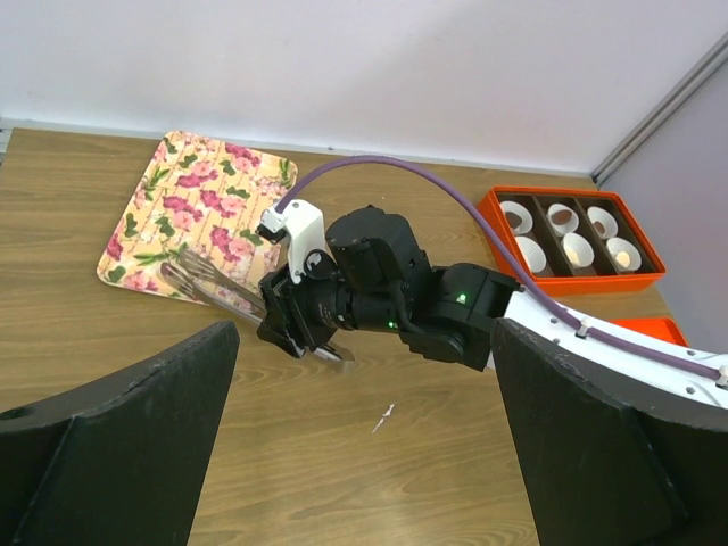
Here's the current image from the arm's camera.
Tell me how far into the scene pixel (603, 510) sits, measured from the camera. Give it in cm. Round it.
8
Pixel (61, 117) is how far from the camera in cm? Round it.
66
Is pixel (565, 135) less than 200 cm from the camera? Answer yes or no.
yes
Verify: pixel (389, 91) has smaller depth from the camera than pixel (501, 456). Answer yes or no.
no
